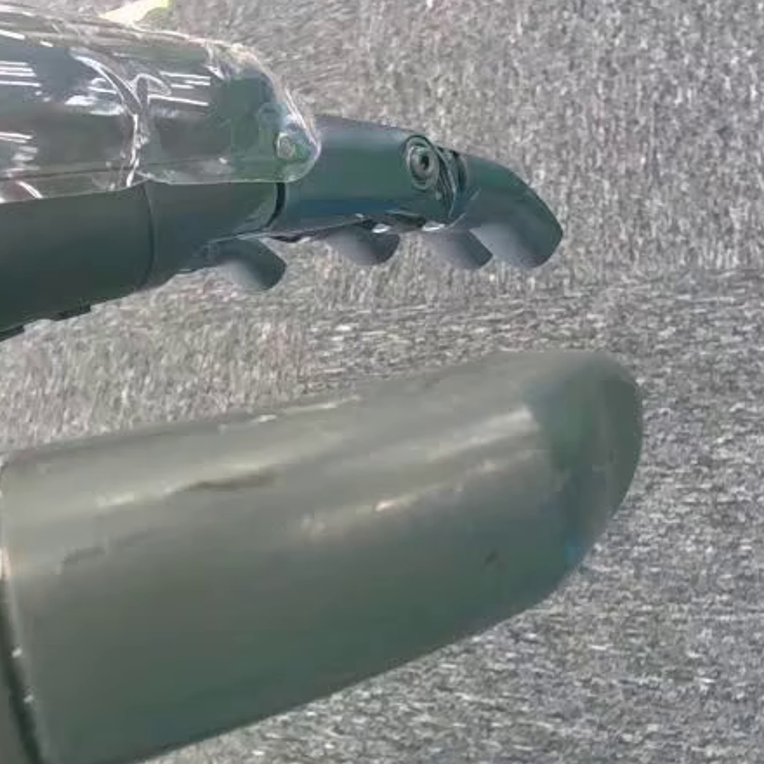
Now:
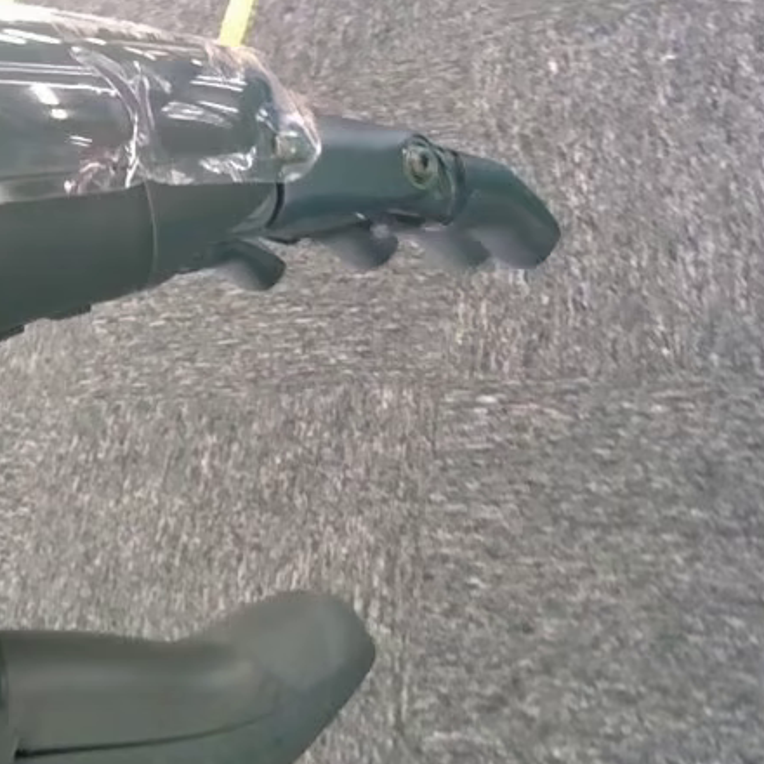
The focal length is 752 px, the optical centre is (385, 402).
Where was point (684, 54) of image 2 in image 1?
out of view
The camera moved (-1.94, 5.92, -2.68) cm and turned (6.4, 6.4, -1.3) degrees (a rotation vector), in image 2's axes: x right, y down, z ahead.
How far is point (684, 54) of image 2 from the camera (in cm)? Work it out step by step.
Match in image 1: out of view, so can't triangulate
Depth ≈ 60.9 cm
